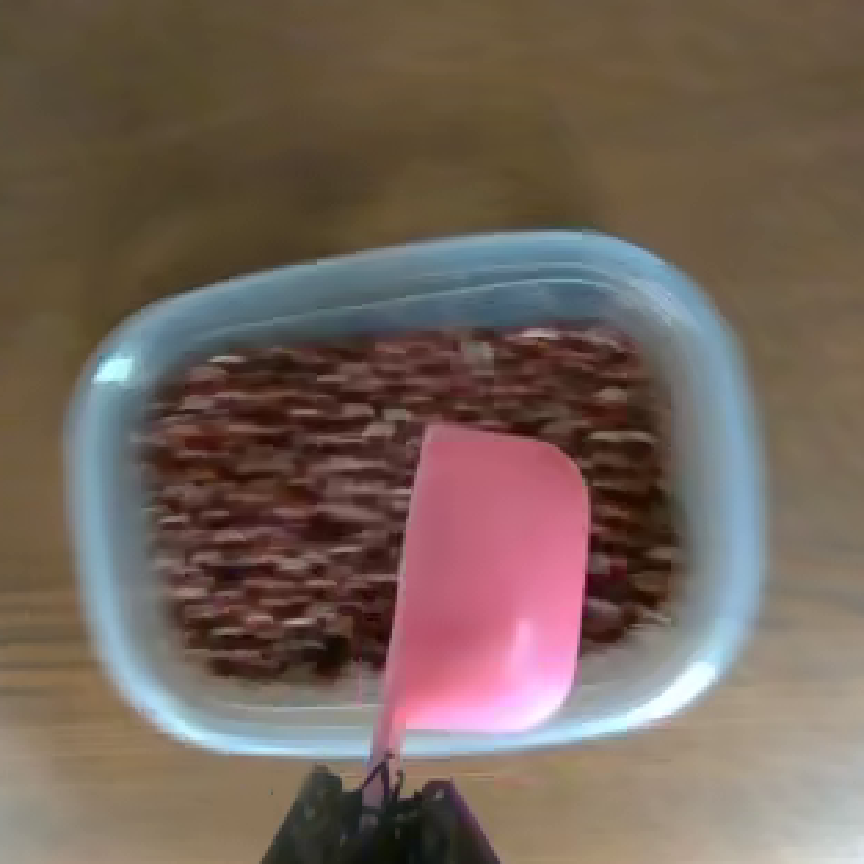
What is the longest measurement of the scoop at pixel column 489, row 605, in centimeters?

3.8

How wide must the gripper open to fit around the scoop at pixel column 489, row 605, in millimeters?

23

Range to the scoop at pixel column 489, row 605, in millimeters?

109

